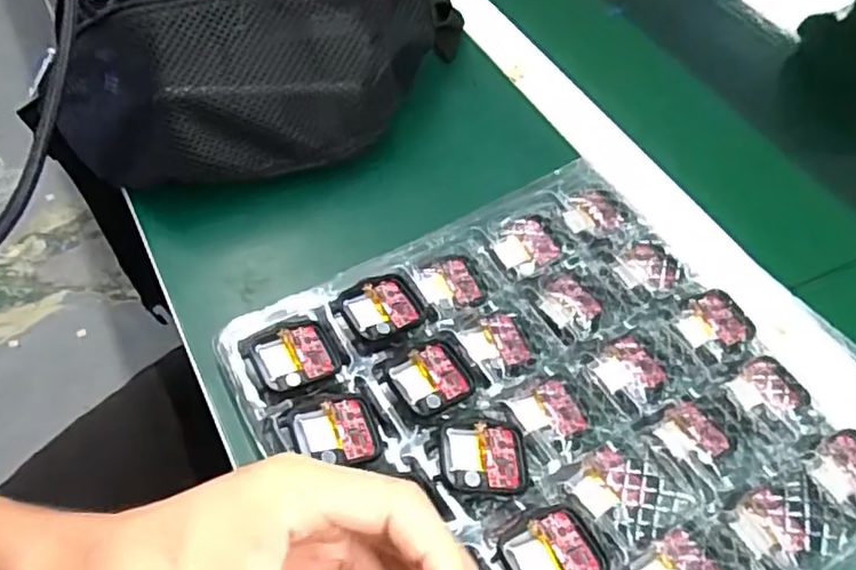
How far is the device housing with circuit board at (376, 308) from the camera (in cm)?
37.6
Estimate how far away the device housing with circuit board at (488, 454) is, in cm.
32.8
